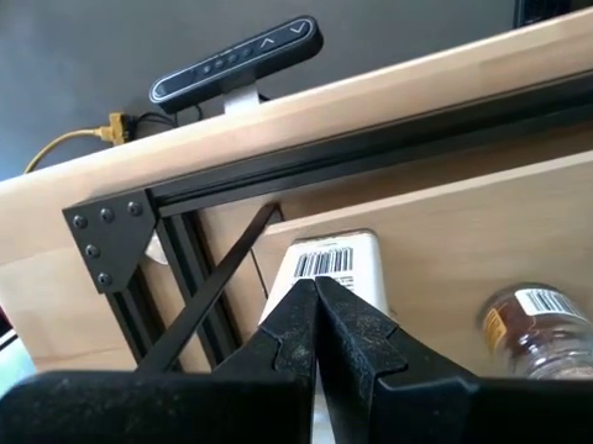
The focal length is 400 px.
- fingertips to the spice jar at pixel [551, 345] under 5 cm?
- no
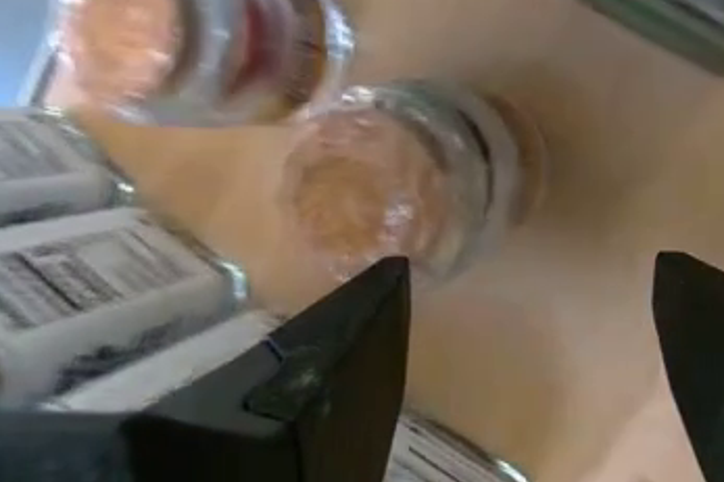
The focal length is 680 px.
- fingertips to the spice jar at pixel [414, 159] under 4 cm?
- yes
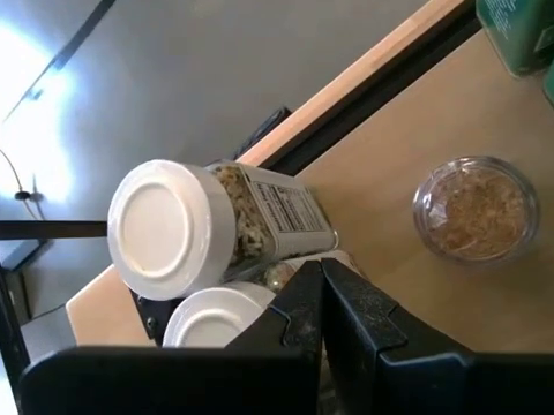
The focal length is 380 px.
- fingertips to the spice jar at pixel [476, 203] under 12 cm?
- yes
